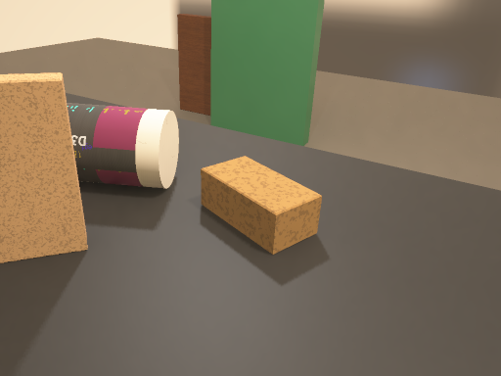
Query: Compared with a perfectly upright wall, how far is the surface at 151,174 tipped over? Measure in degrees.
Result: 17
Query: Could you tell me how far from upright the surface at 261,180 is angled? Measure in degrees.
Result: 90
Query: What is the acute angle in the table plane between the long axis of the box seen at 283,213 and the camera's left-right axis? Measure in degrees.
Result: 50
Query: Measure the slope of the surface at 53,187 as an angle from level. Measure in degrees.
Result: 90
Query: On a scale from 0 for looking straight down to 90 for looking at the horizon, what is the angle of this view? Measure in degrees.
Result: 63
